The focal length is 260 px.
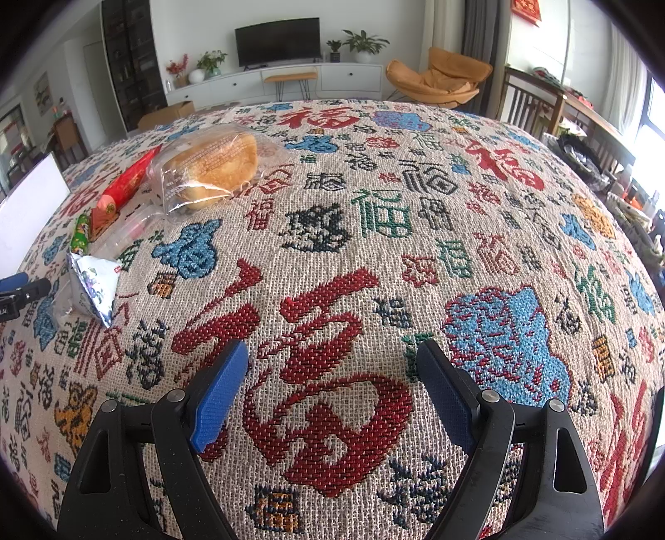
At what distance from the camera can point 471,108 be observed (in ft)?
5.238

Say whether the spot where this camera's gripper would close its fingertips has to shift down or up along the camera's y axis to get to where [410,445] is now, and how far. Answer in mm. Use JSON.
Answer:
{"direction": "down", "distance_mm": 35}

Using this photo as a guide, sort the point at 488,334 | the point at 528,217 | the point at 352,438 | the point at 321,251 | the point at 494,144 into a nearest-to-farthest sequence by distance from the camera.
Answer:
the point at 352,438
the point at 488,334
the point at 321,251
the point at 528,217
the point at 494,144

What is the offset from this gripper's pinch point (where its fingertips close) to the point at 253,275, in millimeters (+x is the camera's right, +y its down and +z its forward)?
(-45, -36, 15)

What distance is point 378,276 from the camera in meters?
0.142

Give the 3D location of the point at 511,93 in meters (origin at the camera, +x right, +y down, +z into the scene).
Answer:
(1.408, -1.413, 1.227)

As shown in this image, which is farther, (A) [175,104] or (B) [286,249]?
(A) [175,104]

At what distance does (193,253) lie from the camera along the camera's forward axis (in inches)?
6.15

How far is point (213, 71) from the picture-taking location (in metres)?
1.838

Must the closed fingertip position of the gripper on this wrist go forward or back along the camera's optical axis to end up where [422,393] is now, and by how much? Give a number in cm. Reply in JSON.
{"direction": "back", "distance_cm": 2.8}

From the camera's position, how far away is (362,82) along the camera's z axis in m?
1.929

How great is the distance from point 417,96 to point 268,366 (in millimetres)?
1757

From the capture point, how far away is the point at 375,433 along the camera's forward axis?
91mm

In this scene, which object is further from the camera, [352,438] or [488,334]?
[488,334]

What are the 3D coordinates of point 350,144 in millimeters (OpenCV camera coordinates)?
(23, -140, 250)

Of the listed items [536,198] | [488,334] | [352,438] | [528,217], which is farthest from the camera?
[536,198]

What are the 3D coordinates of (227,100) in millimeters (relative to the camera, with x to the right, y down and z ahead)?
(-1048, -1799, 2042)

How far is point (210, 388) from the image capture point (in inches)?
2.89

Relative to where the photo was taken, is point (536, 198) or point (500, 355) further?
point (536, 198)

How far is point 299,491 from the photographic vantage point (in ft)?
0.247

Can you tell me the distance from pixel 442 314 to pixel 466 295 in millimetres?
22

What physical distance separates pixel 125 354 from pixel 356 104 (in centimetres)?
46.3

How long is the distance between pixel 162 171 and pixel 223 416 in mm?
165

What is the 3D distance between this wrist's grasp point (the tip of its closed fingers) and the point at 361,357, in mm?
21

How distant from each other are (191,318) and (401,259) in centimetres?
12.5

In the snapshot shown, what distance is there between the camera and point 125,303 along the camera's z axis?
130 millimetres

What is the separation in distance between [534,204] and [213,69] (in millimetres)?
2999
